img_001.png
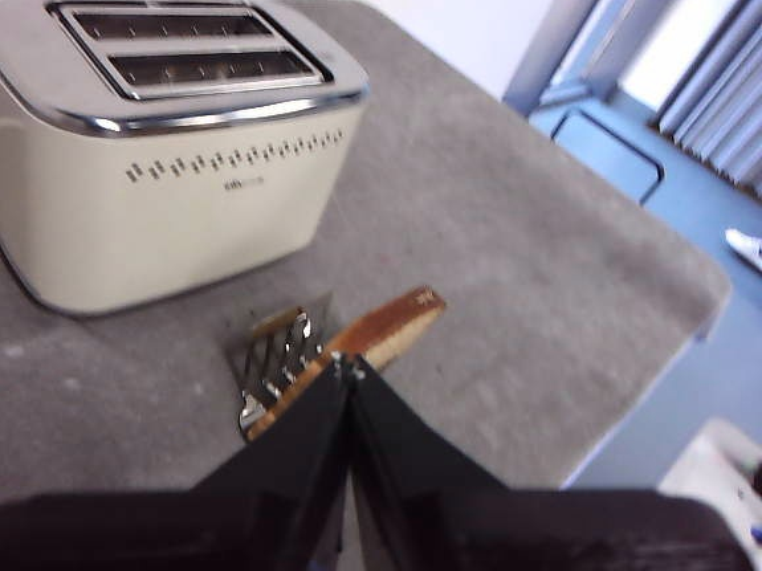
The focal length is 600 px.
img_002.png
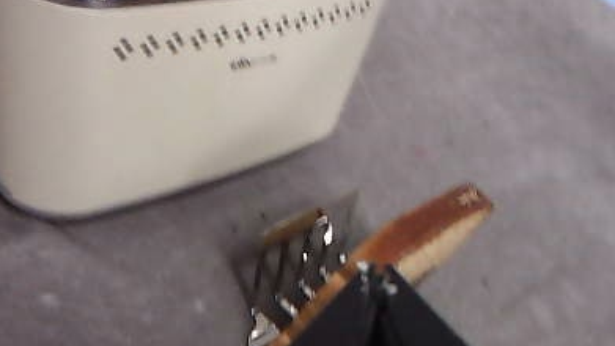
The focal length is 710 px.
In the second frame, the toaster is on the left.
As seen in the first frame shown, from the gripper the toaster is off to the left.
